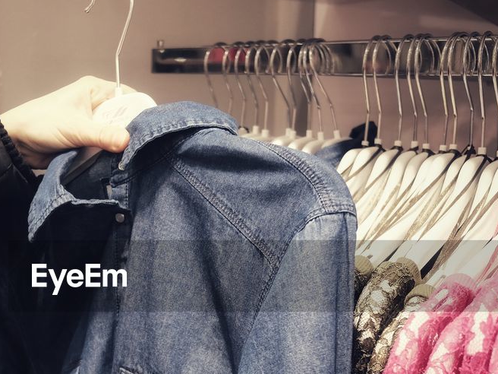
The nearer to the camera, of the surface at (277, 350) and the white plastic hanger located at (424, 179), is the surface at (277, 350).
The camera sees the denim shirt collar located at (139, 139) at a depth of 84.2 centimeters.
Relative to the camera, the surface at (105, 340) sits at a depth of 90.5 centimeters.
